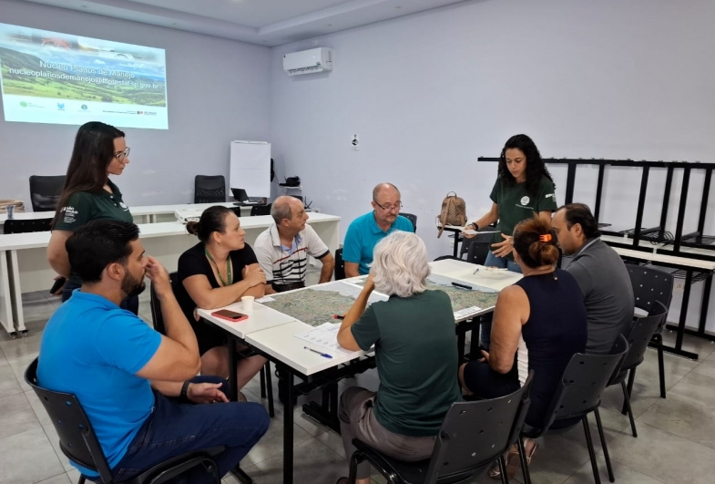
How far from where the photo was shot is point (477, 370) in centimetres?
213

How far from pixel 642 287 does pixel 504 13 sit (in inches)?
134

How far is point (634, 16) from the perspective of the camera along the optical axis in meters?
4.16

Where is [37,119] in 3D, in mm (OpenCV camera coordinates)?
(-4180, -1596, 6211)

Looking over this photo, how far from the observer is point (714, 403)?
9.80 ft

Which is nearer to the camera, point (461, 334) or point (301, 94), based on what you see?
point (461, 334)

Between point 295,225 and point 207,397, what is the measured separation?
1.24 meters

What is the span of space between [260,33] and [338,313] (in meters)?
6.42

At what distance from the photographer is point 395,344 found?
62.5 inches

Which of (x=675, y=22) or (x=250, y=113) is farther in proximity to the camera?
(x=250, y=113)

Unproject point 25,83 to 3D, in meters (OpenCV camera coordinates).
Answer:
(-4.23, -2.02, 6.06)

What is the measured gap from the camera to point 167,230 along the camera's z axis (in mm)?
4547

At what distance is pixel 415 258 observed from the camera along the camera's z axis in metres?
1.72

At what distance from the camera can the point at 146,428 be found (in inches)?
58.6

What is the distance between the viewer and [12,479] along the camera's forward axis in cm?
216

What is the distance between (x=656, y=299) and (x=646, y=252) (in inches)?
42.1

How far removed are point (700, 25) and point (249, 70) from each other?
6360mm

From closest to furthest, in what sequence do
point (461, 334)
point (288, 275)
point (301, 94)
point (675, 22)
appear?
point (461, 334)
point (288, 275)
point (675, 22)
point (301, 94)

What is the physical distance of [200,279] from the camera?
2.24 meters

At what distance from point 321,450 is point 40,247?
9.58 feet

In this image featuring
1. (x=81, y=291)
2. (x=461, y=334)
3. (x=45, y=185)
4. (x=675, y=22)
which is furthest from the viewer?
(x=45, y=185)

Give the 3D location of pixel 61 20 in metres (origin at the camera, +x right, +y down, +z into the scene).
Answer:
(-3.87, -2.89, 6.21)

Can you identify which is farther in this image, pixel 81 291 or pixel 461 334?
pixel 461 334
